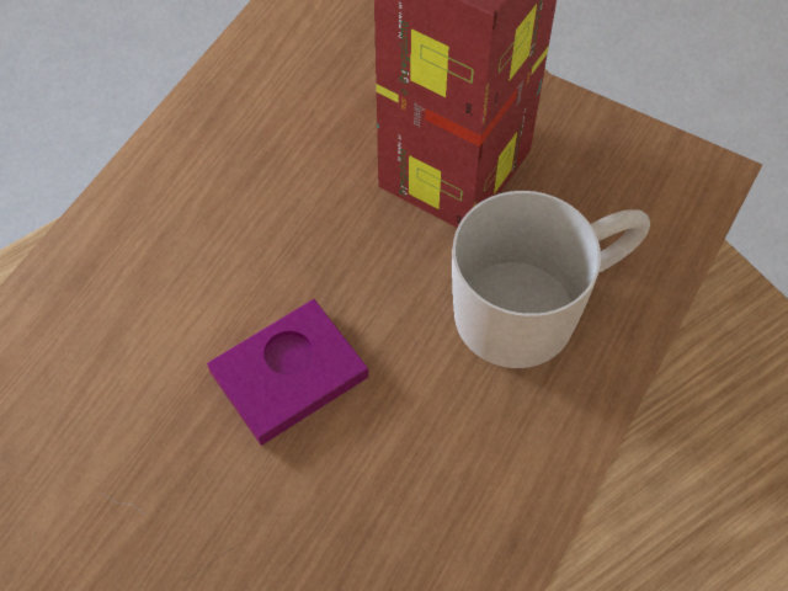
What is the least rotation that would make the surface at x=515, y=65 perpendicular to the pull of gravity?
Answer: 90 degrees.
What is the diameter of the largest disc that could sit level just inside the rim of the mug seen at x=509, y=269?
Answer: 0.071 m.
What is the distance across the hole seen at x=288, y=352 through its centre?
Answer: 0.026 m.
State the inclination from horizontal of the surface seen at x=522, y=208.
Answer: 88 degrees.
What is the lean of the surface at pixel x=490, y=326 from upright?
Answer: 3 degrees.
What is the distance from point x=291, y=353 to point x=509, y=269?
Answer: 0.132 m.
